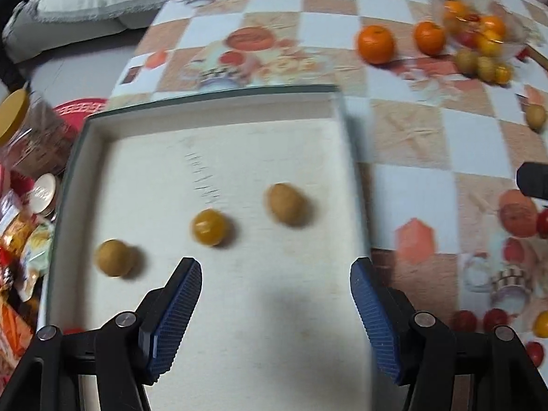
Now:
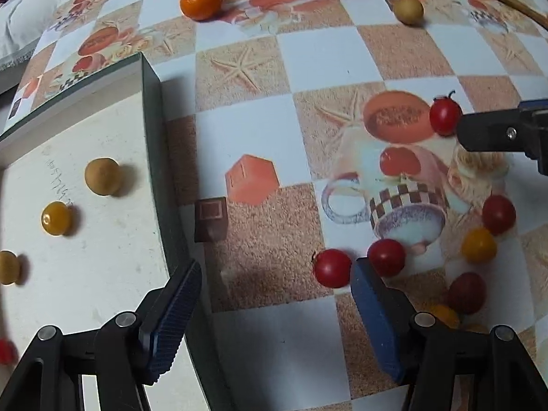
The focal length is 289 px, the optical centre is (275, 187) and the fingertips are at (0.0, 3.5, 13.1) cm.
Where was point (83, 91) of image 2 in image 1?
[261, 98]
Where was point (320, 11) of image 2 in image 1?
[472, 95]
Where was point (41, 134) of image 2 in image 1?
[182, 121]
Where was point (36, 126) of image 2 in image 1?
[182, 112]
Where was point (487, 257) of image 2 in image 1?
out of view
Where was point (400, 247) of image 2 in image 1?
[507, 316]
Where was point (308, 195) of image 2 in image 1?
[454, 264]
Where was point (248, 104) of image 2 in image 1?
[418, 170]
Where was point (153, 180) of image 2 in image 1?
[359, 226]
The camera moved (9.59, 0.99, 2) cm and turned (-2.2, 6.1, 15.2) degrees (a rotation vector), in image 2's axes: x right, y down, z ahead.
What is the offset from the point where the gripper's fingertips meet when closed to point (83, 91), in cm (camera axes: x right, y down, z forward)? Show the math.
In image 1: (261, 98)
Lens distortion: too large to triangulate
Depth by eye ≈ 17.7 cm
Right of the camera ≈ -14.7 cm
Down from the camera ≈ -7.3 cm
From the fingertips = (right, down, depth) - fingertips = (-14.7, -7.3, 17.7) - (0.0, 3.5, 13.1) = (-14.7, -10.8, 4.6) cm
Between the fingers? no
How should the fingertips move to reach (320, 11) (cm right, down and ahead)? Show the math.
In image 1: (472, 95)
Lens distortion: too large to triangulate
Depth by eye ≈ 21.4 cm
Right of the camera ≈ 3.9 cm
Down from the camera ≈ -15.2 cm
From the fingertips = (right, down, depth) - fingertips = (3.9, -15.2, 21.4) - (0.0, 3.5, 13.1) = (3.9, -18.7, 8.3) cm
Between the fingers? no
